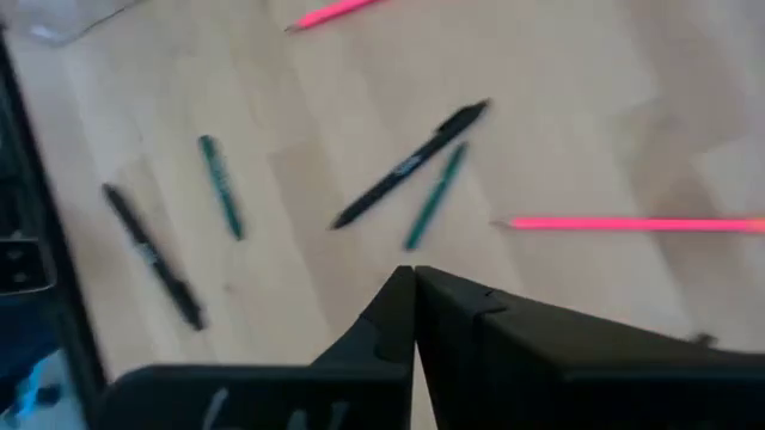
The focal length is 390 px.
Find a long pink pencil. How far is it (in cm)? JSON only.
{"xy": [610, 225], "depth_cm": 27.0}
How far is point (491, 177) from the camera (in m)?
0.284
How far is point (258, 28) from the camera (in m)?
0.313
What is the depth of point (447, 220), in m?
0.286
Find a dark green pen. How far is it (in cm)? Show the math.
Location: (458, 155)
Edge pixels: (407, 250), (465, 142)
Size in the image = √((465 − 407)² + (250 − 142)²) = 123 px
Real size ≈ 9.1 cm
Distance from the camera = focal length × real size ÷ size in the image = 390 × 9.1 ÷ 123 = 28.9 cm
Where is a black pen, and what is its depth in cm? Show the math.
Location: (463, 118)
Edge pixels: (332, 227), (487, 99)
Size in the image = √((487 − 332)² + (227 − 99)²) = 201 px
Real size ≈ 15.0 cm
Distance from the camera = focal length × real size ÷ size in the image = 390 × 15.0 ÷ 201 = 29.1 cm
